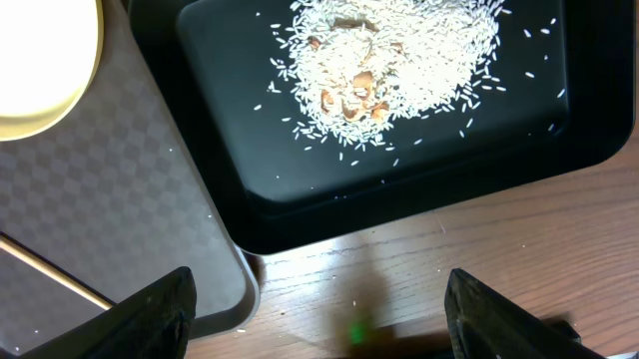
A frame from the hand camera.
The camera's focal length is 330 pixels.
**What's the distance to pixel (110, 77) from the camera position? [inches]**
9.2 inches

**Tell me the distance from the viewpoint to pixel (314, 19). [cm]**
21.6 centimetres

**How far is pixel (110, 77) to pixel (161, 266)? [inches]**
6.4 inches

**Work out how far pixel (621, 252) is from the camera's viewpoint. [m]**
0.283 metres

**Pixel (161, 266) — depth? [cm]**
29.0 centimetres

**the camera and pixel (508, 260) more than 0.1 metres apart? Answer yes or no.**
yes

